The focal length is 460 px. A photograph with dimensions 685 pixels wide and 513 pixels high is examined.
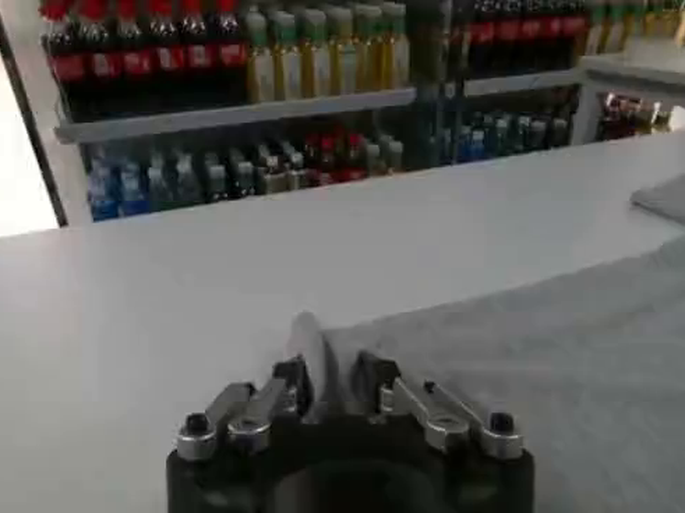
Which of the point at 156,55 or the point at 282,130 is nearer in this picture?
the point at 156,55

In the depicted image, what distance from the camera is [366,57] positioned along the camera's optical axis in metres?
1.16

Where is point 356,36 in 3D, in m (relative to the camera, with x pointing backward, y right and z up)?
(-1.159, 0.033, 0.548)

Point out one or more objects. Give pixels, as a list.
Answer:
- grey cloth (585, 349)

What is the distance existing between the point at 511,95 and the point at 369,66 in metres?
0.47

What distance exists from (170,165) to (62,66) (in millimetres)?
307

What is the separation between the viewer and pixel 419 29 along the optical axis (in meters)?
1.19

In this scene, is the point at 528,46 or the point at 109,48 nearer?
the point at 109,48

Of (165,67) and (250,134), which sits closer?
(165,67)

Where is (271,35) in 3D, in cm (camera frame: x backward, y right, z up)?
(-108.8, -17.1, 52.6)

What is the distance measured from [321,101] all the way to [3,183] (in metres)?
1.28

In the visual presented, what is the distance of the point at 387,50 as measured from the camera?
3.806 feet

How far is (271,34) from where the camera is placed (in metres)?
1.09

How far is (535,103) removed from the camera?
140.5cm

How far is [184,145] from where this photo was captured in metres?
1.12

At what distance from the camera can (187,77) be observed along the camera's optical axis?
1.03m

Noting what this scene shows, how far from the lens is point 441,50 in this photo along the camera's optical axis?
1.17 m

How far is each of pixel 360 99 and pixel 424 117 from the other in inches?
8.72
